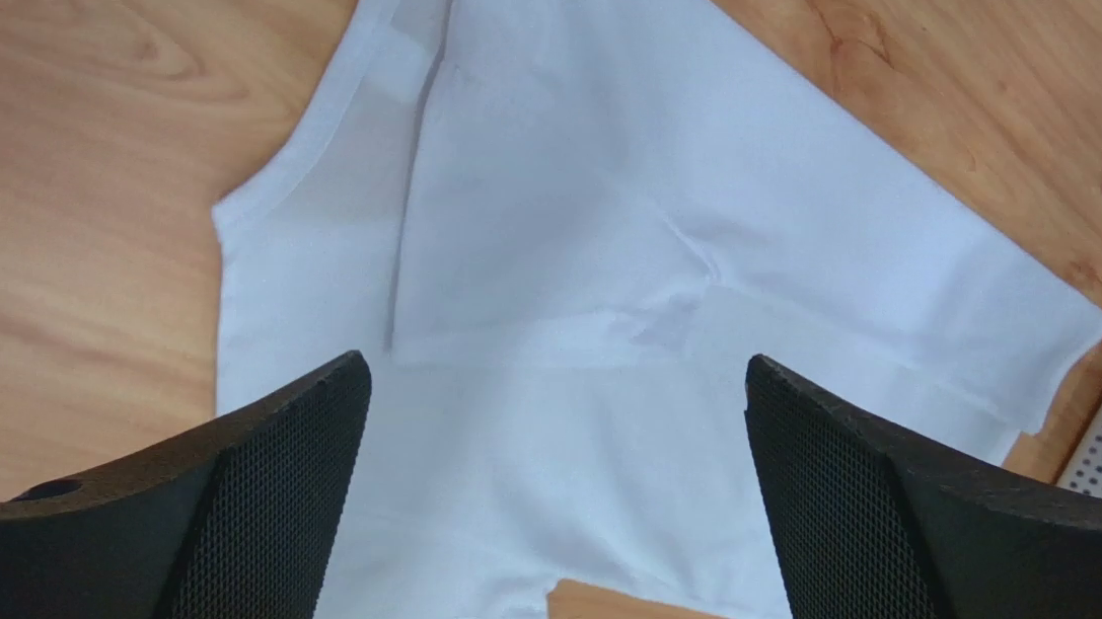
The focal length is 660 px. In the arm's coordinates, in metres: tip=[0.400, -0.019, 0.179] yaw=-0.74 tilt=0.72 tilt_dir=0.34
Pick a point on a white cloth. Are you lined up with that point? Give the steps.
White cloth: at (659, 231)
Going straight down, the gripper lands at: (416, 239)
Gap right in the picture ≈ 0.128 m
Gap up in the picture ≈ -0.005 m
Picture right, in the arm's axes = (cos(yaw), sin(yaw)) = (cos(-0.74), sin(-0.74)) = (0.738, -0.674)
Picture up, in the arm's axes = (-sin(yaw), cos(yaw)) = (0.674, 0.738)
Move = gap right * picture right + gap up * picture up = 0.128 * (0.738, -0.674) + (-0.005) * (0.674, 0.738) = (0.091, -0.090) m
New position = tip + move = (0.400, -0.019) + (0.091, -0.090) = (0.491, -0.109) m
Length of the move = sqrt(0.091^2 + (-0.090)^2) = 0.128 m
Lined up (within 0.02 m)? 0.128 >= 0.02, so no
